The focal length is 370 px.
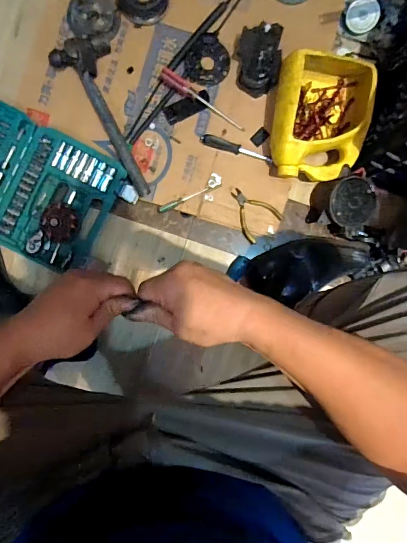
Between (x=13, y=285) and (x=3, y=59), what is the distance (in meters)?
0.473

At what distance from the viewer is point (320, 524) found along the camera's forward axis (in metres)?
0.393

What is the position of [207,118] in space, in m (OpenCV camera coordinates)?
(0.008, -0.321, 0.774)

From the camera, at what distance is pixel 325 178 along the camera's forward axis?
74.9 cm

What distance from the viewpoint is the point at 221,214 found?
783mm

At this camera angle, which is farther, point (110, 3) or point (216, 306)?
point (110, 3)

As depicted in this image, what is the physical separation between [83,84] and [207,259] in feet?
1.444

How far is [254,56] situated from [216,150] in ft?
0.628

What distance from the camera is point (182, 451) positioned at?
37.3 centimetres

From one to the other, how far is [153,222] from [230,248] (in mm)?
177

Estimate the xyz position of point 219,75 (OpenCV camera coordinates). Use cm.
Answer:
(3.3, -41.3, 77.7)

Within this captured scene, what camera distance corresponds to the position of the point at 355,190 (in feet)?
2.409

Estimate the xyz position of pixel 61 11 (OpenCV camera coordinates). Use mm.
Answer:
(-294, -538, 764)

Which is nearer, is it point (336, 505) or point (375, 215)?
point (336, 505)

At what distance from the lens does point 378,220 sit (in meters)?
0.807

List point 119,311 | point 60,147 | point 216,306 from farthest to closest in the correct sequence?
1. point 60,147
2. point 119,311
3. point 216,306

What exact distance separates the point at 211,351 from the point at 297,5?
77.1 cm

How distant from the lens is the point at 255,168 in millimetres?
778

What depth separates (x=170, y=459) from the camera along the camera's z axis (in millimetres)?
363

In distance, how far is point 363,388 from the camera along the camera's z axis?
11.86 inches

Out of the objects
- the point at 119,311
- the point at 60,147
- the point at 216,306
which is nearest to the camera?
the point at 216,306

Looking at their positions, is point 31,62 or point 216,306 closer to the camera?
point 216,306

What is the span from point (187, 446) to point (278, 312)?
0.570 feet
